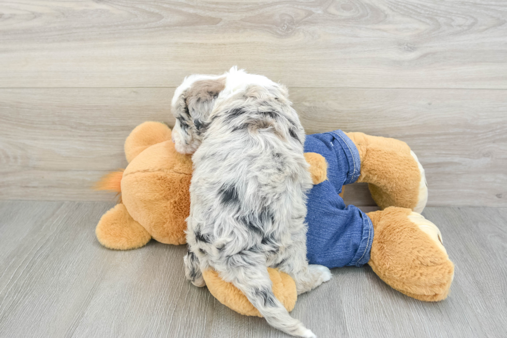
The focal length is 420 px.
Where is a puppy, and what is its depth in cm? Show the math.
Location: (246, 187)
Edges: (223, 75), (277, 328)
Apparent size = sqrt((277 - 223)^2 + (328 - 75)^2) = 259 px
True size ≈ 30.7 cm
Distance from the camera = focal length * true size / apparent size = 420 * 30.7 / 259 = 49.8 cm
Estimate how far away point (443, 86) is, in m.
0.662
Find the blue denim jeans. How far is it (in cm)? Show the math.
Location: (330, 209)
Edges: (331, 131), (340, 266)
Apparent size = sqrt((340 - 331)^2 + (266 - 131)^2) = 135 px
True size ≈ 18.7 cm
Distance from the camera = focal length * true size / apparent size = 420 * 18.7 / 135 = 58.2 cm
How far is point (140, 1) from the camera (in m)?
0.640
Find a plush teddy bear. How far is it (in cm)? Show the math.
Location: (326, 215)
Edges: (98, 186), (437, 228)
Apparent size = sqrt((437 - 98)^2 + (228 - 186)^2) = 342 px
True size ≈ 48.8 cm
Distance from the camera = focal length * true size / apparent size = 420 * 48.8 / 342 = 59.9 cm
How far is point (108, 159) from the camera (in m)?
0.754
